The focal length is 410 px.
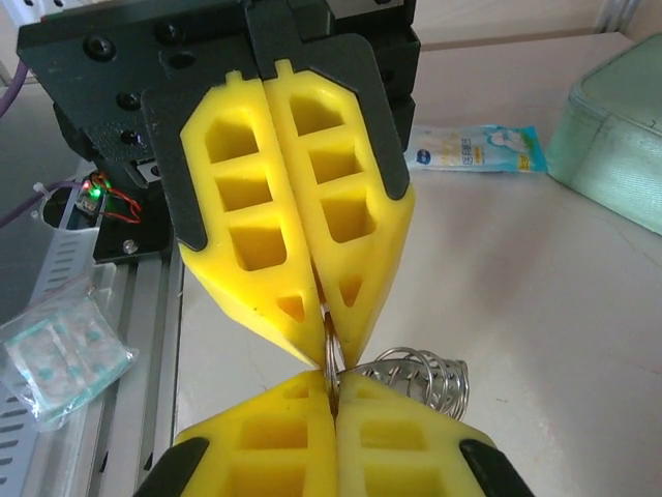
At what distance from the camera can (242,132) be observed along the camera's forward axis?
0.300 ft

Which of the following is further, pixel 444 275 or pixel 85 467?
pixel 444 275

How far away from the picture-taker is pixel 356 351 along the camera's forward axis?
0.279ft

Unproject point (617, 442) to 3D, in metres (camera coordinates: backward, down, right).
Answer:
(-0.263, 0.127, 0.188)

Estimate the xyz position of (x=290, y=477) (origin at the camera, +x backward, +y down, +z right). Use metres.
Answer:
(-0.059, 0.033, -0.006)

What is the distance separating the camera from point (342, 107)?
91mm

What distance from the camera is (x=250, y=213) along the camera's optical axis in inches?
3.28

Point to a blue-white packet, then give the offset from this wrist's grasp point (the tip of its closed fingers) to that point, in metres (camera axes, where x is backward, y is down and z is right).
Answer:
(476, 148), offset (-0.352, -0.144, 0.161)

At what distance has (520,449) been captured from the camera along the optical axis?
262mm

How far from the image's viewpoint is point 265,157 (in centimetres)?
8.5

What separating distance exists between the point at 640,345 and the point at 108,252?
0.452 metres

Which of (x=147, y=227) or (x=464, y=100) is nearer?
(x=147, y=227)

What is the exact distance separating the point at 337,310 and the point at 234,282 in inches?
0.85

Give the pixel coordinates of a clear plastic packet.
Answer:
(62,352)

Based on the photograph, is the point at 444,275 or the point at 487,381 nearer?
the point at 487,381

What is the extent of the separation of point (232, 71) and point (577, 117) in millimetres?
400

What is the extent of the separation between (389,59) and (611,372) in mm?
291

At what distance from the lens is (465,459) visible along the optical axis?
0.059 metres

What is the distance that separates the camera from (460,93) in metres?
0.560

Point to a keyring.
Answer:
[331,347]
